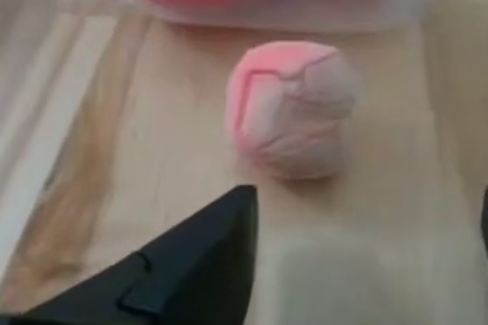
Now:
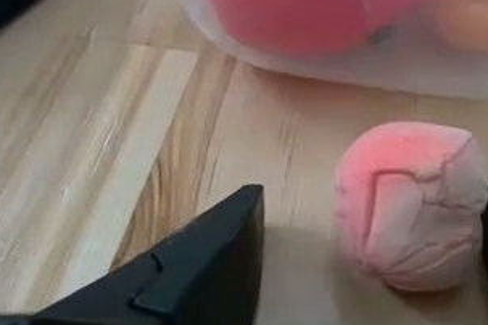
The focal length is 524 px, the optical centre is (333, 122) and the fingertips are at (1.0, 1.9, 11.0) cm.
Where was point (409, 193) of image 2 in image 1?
[274, 89]
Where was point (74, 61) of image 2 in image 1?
[6, 30]
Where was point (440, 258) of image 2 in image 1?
[301, 145]
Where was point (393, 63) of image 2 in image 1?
[291, 10]
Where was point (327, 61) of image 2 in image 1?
[228, 11]
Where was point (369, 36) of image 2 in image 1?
out of view
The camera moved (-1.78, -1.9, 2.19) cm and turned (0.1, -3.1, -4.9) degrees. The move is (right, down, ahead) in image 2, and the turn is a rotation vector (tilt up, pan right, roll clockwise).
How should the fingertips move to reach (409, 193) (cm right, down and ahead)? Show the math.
In image 1: (274, 89)
Lens distortion: small
Without the rotation = (274, 89) rotated by (-0.1, 3.1, 4.9) degrees = (306, 86)
Parallax in y = 86 - 193 = -107 px
Pixels from centre = 86 - 122 = -36 px
Depth = (focal length × move down - pixels from centre × move ahead) / parallax = (524 × (-1.9) - (-36) × 2.19) / (-107) = (-995.6 - (-78.84)) / (-107) = -916.76 / (-107) = 8.6 cm
Right of the camera = (x - centre x) × depth / focal length = (409 - 333) × 8.6 / 524 = 1.2 cm
Down from the camera = (y - centre y) × depth / focal length = (193 - 122) × 8.6 / 524 = 1.2 cm
From the fingertips = (right, down, depth) - fingertips = (1.2, 1.2, 8.6) - (1.0, 1.9, 11.0) = (0.2, -0.7, -2.4) cm
Between the fingers? maybe
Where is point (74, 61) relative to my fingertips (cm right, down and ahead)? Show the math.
In image 1: (6, 30)
Lens distortion: small
Without the rotation = (6, 30) rotated by (-0.1, 3.1, 4.9) degrees = (53, 8)
Parallax in y = 8 - 61 = -53 px
Pixels from centre = 8 - 122 = -114 px
Depth = (focal length × move down - pixels from centre × move ahead) / parallax = (524 × (-1.9) - (-114) × 2.19) / (-53) = (-995.6 - (-249.66)) / (-53) = -745.94 / (-53) = 14.1 cm
Right of the camera = (x - centre x) × depth / focal length = (74 - 333) × 14.1 / 524 = -7.0 cm
Down from the camera = (y - centre y) × depth / focal length = (61 - 122) × 14.1 / 524 = -1.6 cm
From the fingertips = (right, down, depth) - fingertips = (-7.0, -1.6, 14.1) - (1.0, 1.9, 11.0) = (-8.0, -3.5, 3.1) cm
Between the fingers? no
